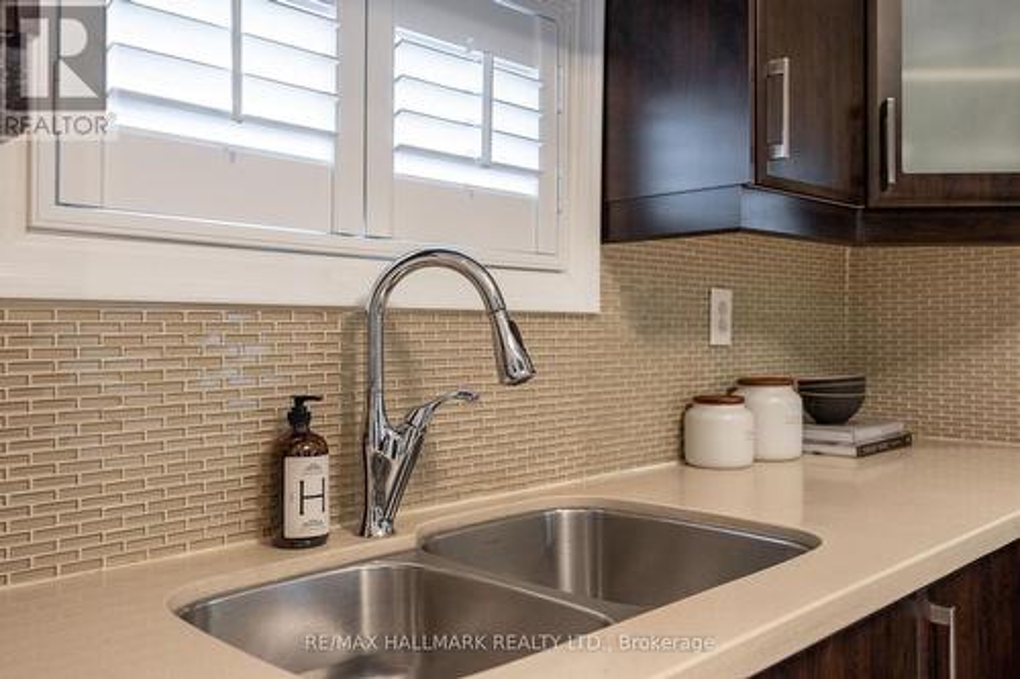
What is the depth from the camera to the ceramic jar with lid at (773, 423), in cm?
179.5
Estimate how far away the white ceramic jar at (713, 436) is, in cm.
170.6
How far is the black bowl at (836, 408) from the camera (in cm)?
196.0
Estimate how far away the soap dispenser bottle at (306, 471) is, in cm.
108.1
